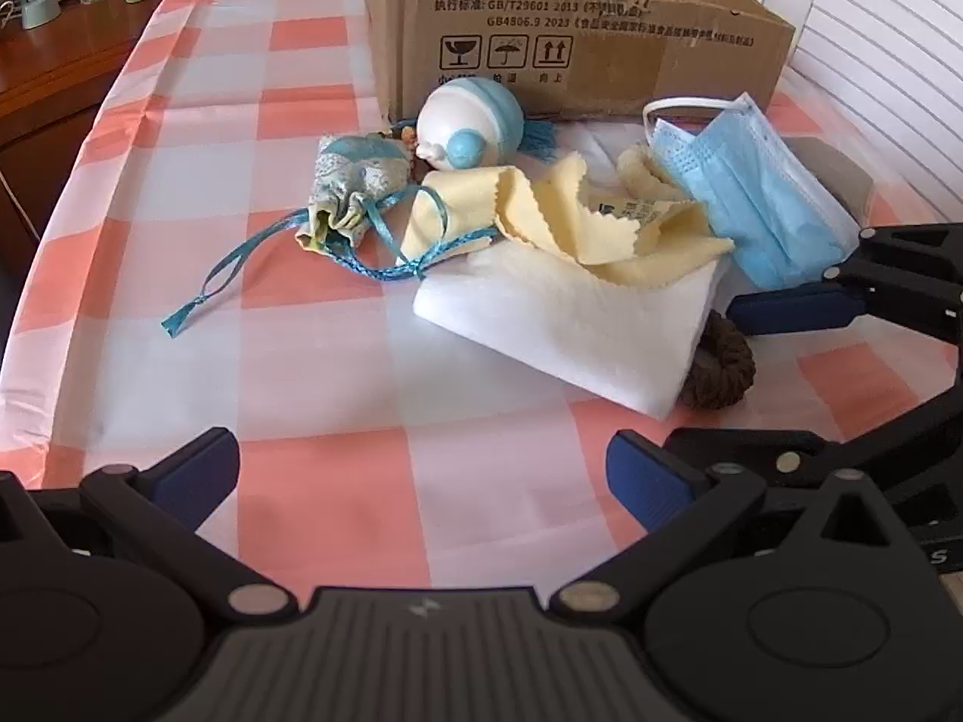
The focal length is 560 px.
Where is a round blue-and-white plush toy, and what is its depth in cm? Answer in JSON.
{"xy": [469, 125], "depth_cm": 23.5}
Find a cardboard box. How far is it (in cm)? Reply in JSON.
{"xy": [591, 20], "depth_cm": 25.0}
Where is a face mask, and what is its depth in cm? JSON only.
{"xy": [763, 200], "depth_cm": 20.7}
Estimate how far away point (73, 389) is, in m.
0.18
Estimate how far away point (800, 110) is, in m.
0.34
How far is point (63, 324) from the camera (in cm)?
19.2
